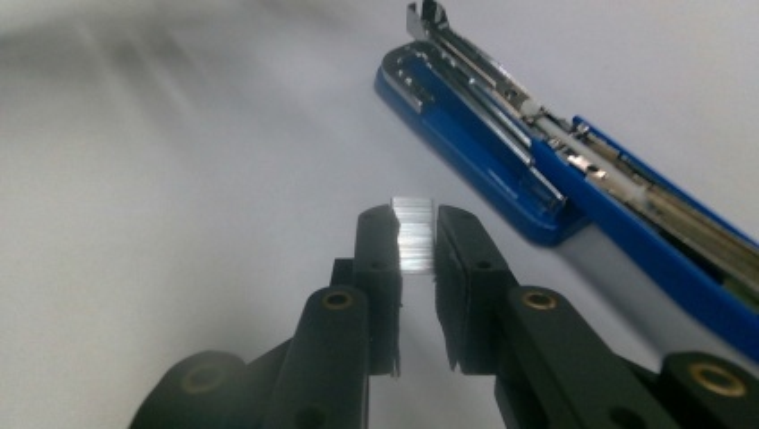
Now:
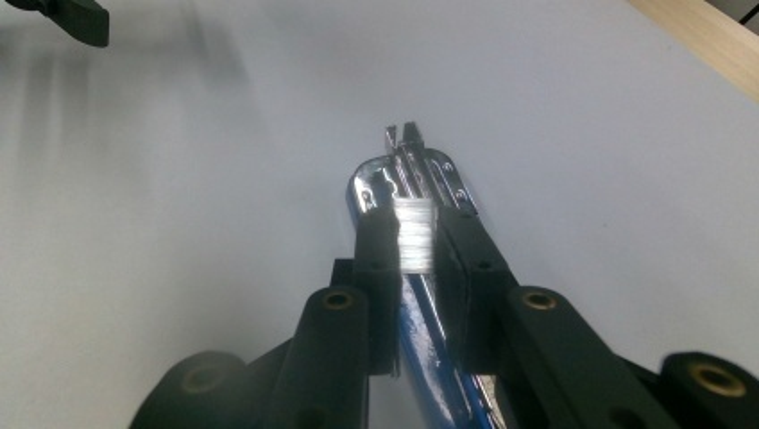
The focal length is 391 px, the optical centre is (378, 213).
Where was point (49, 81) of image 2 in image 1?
[29, 61]
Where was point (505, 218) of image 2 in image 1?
[524, 80]
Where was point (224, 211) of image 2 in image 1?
[265, 127]
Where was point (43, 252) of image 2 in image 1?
[92, 198]
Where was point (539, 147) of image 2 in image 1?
[530, 25]
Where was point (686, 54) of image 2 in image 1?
out of view
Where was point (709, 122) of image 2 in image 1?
out of view
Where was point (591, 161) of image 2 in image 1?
[578, 26]
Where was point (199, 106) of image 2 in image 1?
[201, 53]
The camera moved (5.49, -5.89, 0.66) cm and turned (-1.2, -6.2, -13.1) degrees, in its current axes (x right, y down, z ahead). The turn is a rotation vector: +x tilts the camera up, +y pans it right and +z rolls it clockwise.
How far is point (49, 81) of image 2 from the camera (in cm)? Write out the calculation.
In image 1: (29, 61)
Lens distortion: small
Corrected for the turn = (29, 61) rotated by (1.2, 6.2, 13.1) degrees = (135, -2)
Disparity in x = 135 - 49 = 86 px
Pixels from centre = 135 - 378 = -243 px
Depth = (focal length · move right - pixels from centre · move ahead) / disparity = (391 · 5.49 - (-243) · 0.66) / 86 = (2146.59 - (-160.38)) / 86 = 2306.97 / 86 = 26.8 cm
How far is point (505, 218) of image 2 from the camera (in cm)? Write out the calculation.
In image 1: (524, 80)
Lens distortion: small
Corrected for the turn = (524, 80) rotated by (1.2, 6.2, 13.1) degrees = (605, 107)
Disparity in y = 107 - 218 = -111 px
Pixels from centre = 107 - 213 = -106 px
Depth = (focal length · move down - pixels from centre · move ahead) / disparity = (391 · (-5.89) - (-106) · 0.66) / (-111) = (-2302.99 - (-69.96)) / (-111) = -2233.03 / (-111) = 20.1 cm
